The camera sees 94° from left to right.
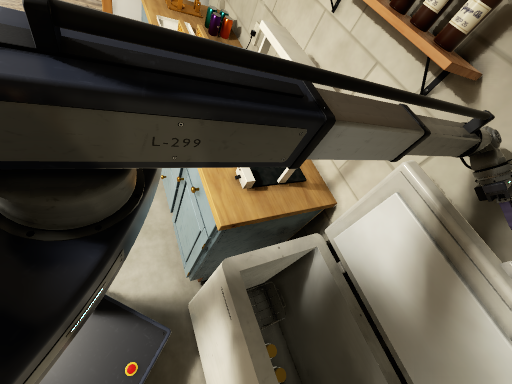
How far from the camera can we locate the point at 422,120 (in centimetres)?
42.4

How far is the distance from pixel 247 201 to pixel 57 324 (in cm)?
74.4

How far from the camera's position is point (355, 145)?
13.23 inches

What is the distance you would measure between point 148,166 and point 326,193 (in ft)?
3.315

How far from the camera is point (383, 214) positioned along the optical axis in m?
0.776

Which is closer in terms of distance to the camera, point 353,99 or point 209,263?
point 353,99

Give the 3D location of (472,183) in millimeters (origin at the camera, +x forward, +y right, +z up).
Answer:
(703, 638, 25)

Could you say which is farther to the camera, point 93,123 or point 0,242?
point 0,242

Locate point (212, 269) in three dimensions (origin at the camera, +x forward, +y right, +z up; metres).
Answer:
(1.399, -0.255, -0.455)

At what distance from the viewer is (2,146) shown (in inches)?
6.52

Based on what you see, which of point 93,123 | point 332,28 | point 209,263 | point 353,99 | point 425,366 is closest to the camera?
point 93,123

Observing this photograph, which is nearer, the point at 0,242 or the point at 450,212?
the point at 0,242

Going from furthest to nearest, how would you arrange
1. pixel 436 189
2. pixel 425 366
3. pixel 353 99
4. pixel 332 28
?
pixel 332 28 > pixel 425 366 > pixel 436 189 > pixel 353 99

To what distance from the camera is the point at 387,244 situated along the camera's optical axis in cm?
78.6

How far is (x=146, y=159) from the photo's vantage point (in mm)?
219

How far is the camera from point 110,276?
0.273 m

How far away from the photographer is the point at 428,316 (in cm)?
70.7

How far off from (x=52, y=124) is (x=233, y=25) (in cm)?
200.4

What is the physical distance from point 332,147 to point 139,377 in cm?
123.6

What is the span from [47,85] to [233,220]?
2.401ft

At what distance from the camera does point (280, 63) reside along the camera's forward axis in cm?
22.4

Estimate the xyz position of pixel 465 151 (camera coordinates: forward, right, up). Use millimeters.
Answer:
(525, 461, 89)

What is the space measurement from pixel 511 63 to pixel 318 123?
0.731 meters
